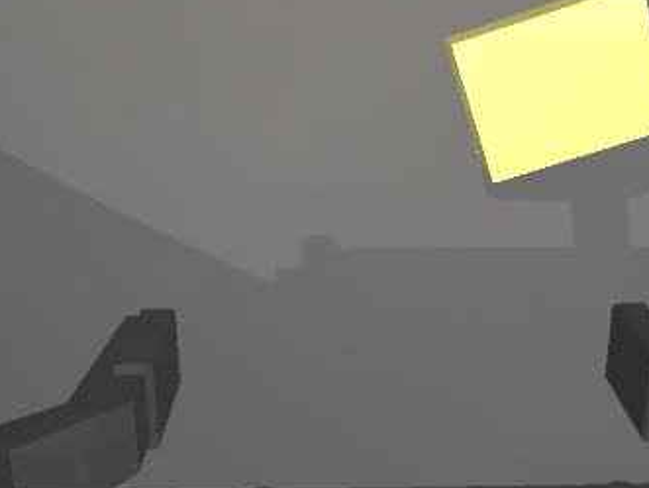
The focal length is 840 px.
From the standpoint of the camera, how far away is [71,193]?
0.258 metres

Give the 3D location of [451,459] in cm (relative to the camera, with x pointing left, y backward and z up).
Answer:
(-4.1, -27.1, -6.9)

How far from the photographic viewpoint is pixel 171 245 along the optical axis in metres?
0.260

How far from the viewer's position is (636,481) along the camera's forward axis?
0.268 m

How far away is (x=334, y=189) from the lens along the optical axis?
0.820ft

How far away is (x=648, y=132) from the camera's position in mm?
198

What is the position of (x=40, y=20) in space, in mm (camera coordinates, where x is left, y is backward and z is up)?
(83, -244, 65)

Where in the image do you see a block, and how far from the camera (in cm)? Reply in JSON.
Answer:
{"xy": [561, 81], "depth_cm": 19.7}

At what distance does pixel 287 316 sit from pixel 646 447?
12.1 cm

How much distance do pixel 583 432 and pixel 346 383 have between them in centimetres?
7.6

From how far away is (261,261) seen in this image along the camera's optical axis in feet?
0.848

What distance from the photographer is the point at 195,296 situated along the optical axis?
263 millimetres

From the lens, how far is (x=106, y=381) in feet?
0.407
